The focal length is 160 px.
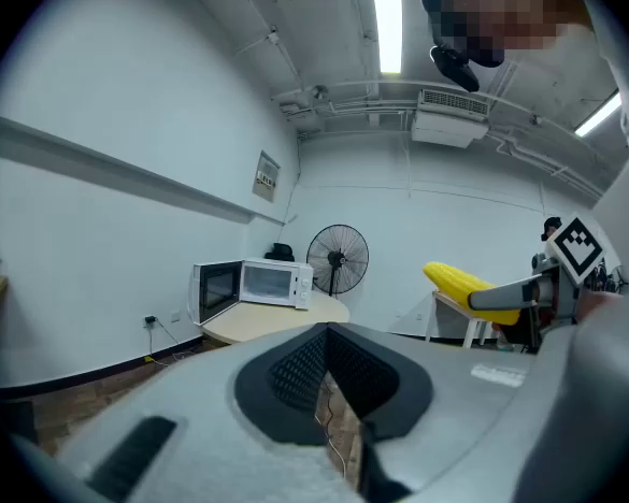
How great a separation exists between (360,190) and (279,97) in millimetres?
1728

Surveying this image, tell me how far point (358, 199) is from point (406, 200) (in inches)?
26.82

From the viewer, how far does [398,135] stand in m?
2.001

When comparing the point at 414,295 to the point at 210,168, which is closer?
the point at 210,168

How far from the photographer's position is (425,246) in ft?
6.205

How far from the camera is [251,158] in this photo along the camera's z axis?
5.196ft

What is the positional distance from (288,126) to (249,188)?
131.5 centimetres

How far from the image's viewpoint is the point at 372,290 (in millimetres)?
2088

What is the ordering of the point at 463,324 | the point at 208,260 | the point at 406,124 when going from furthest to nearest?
the point at 406,124, the point at 463,324, the point at 208,260

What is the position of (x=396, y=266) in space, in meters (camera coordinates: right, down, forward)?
(1.083, 0.199, 2.008)

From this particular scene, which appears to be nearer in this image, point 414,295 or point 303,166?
point 414,295

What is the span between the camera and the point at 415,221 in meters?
1.942

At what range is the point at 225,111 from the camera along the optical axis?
111.4 centimetres

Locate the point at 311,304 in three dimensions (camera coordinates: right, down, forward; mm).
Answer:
(-22, 353, 1047)

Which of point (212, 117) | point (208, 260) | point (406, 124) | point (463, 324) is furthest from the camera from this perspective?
point (406, 124)

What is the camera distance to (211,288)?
0.632m

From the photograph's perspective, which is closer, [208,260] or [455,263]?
[208,260]

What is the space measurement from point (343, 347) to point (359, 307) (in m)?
2.245

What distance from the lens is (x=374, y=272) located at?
2.093m

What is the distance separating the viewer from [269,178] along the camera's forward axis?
2.002 m

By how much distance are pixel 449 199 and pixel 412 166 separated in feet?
2.361

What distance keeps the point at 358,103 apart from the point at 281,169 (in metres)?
1.402

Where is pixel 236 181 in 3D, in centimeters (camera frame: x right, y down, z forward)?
(-79.4, -70.3, 146.9)
